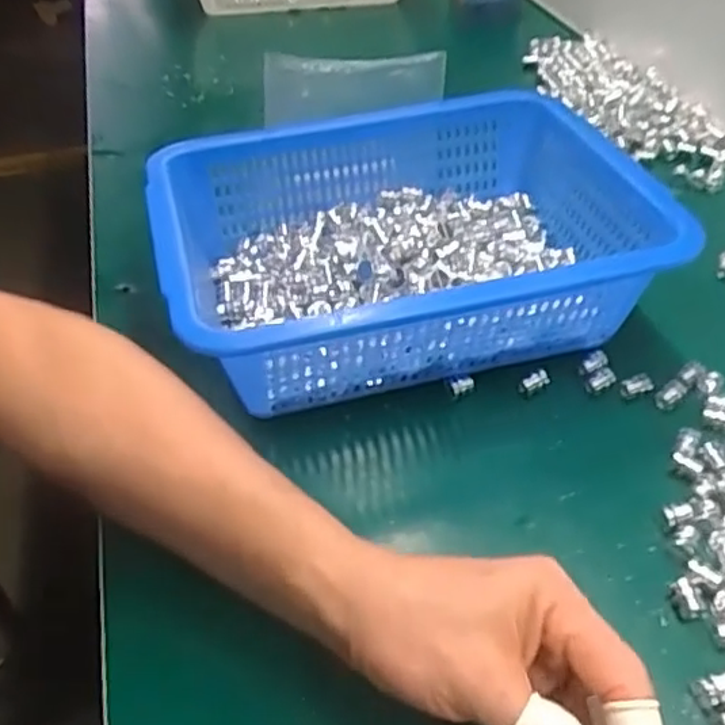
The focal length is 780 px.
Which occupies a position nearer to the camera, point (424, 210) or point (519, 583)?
point (519, 583)

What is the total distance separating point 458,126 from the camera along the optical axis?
577 mm

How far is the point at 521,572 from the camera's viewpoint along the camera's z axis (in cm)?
30.3

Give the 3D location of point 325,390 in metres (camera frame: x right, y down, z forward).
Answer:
(-0.022, 0.017, 0.455)

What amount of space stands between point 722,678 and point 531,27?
839mm

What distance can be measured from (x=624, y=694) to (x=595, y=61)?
72.5 cm

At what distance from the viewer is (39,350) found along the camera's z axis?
349 mm

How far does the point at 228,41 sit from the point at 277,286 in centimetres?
64.9

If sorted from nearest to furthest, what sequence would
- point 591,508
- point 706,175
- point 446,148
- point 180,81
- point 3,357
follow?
1. point 3,357
2. point 591,508
3. point 446,148
4. point 706,175
5. point 180,81

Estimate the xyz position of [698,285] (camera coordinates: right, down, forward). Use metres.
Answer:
(0.247, -0.057, 0.580)

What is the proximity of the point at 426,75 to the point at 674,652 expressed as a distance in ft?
1.322

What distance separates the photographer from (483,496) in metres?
0.435

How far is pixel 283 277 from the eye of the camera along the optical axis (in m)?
0.509

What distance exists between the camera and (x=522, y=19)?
979 mm

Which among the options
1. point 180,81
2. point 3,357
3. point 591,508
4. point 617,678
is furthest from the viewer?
point 180,81

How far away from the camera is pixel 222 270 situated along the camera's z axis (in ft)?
1.757

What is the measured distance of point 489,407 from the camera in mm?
476

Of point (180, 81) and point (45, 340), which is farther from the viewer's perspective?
point (180, 81)

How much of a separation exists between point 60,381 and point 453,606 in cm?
19.4

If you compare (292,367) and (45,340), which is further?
(292,367)

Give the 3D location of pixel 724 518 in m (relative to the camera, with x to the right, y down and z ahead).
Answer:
(0.185, 0.080, 0.404)

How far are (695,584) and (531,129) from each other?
13.45 inches

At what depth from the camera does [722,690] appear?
0.341 metres
